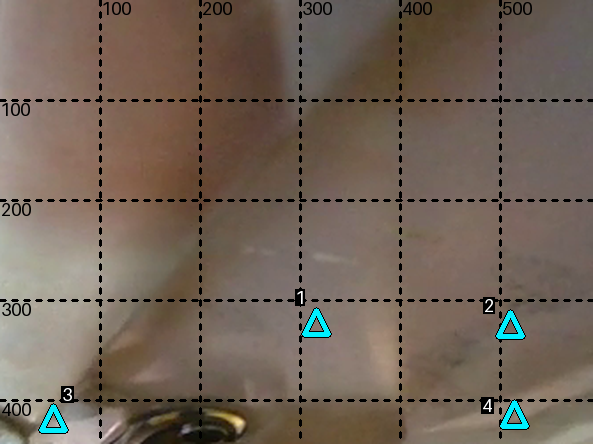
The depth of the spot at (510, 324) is 6.4 centimetres.
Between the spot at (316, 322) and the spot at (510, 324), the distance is 1.9 centimetres.
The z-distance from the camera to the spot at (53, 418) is 6.4 centimetres.
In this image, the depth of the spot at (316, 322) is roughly 6.2 centimetres.
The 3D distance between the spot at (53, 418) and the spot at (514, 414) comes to 5.4 centimetres.
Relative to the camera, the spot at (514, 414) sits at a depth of 8.5 centimetres.
